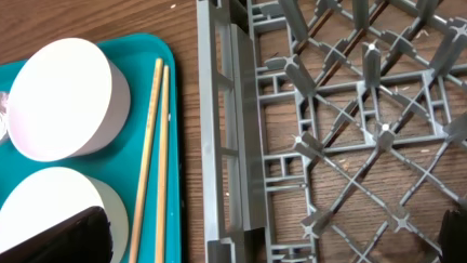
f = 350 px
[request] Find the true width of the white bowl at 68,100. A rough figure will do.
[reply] 12 cm
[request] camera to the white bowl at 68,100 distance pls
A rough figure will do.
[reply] 36 cm
